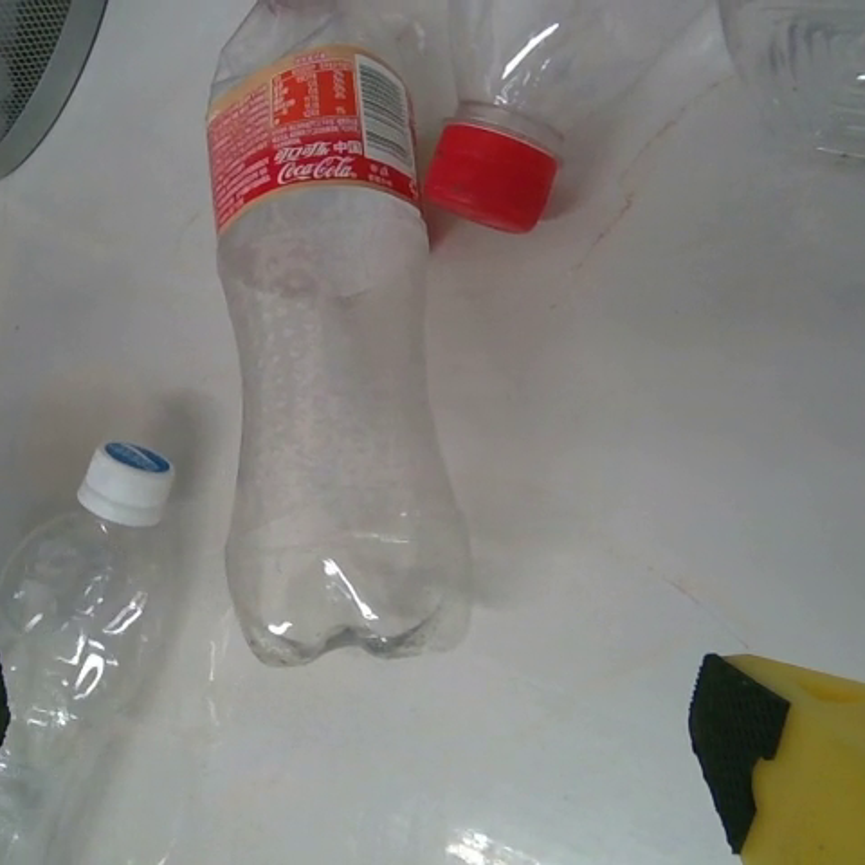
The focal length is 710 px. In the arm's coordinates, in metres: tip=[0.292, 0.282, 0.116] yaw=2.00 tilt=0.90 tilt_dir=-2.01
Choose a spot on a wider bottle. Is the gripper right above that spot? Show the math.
Wider bottle: pixel (348, 554)
Going straight down, the gripper lands at: (610, 629)
Offset right in the image ≈ -0.040 m
Offset up in the image ≈ 0.017 m
Image right, in the arm's axes = (cos(yaw), sin(yaw)) = (cos(2.00), sin(2.00)) = (-0.416, 0.909)
Image up, in the arm's axes = (-sin(yaw), cos(yaw)) = (-0.909, -0.416)
Move = offset right × image right + offset up × image up = -0.040 × (-0.416, 0.909) + 0.017 × (-0.909, -0.416) = (0.001, -0.043) m
New position = tip + move = (0.292, 0.282) + (0.001, -0.043) = (0.293, 0.239) m
Distance to move = √(0.001² + (-0.043)²) = 0.043 m
Lined up (within 0.02 m)? 0.043 ≥ 0.02, so no
